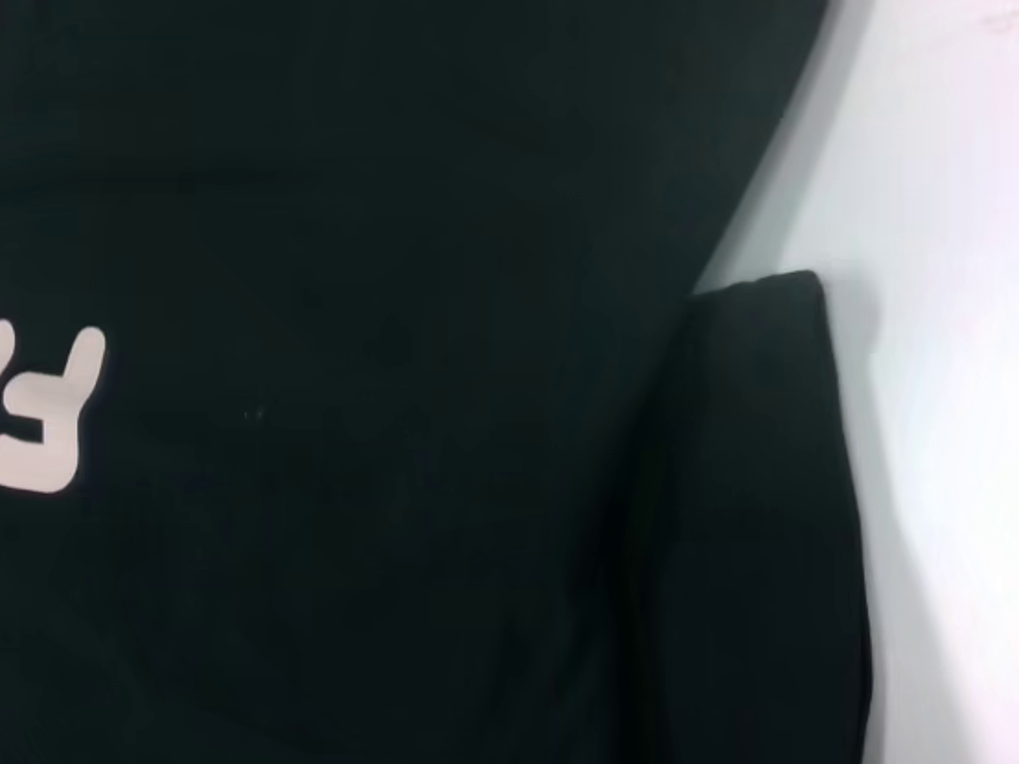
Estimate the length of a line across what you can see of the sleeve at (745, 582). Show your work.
Actual span ≈ 4.7 cm
Opposite edges: (610, 593), (863, 574)
Apparent span = √((863 - 610)² + (593 - 574)²) = 254 px
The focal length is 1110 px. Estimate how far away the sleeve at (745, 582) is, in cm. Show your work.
Distance from the camera = focal length × actual span / apparent span = 1110 × 4.7 / 254 = 20.5 cm
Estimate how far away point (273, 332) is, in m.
0.276
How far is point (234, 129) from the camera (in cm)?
29.7
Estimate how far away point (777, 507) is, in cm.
20.6
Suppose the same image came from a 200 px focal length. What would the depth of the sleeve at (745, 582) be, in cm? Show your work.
Distance from the camera = focal length × actual span / apparent span = 200 × 4.7 / 254 = 3.7 cm
